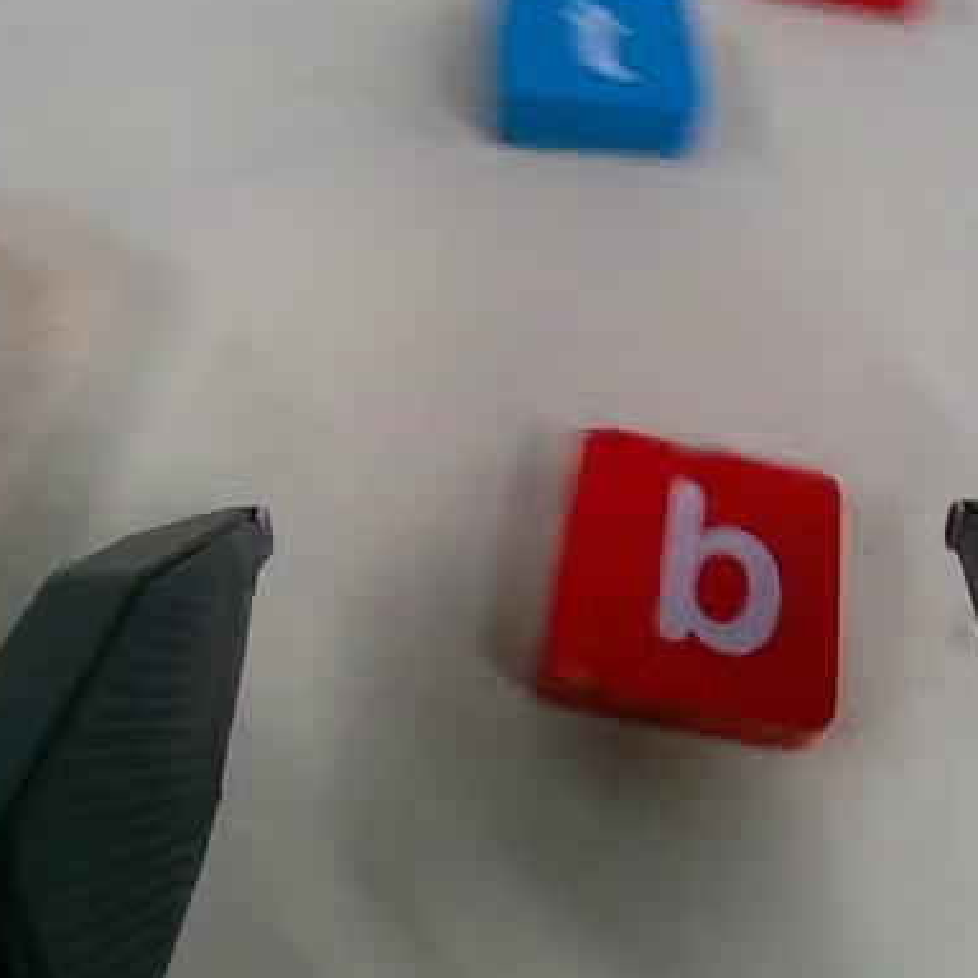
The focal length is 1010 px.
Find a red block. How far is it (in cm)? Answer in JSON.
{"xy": [694, 615], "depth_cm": 11.2}
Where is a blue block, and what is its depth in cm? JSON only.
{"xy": [597, 54], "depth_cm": 15.7}
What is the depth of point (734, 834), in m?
0.108
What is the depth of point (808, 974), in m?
0.100
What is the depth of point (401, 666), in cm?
11.3
